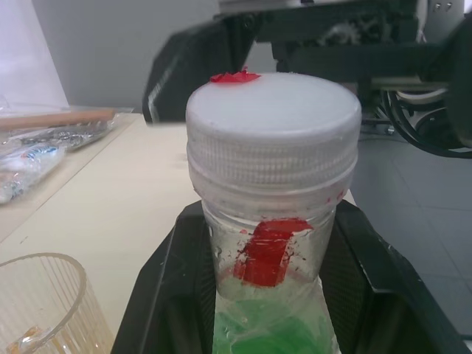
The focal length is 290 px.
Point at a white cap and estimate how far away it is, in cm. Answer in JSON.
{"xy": [273, 144], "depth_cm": 5.0}
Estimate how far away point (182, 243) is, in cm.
6.6
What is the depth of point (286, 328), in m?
0.080
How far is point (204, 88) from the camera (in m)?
0.066
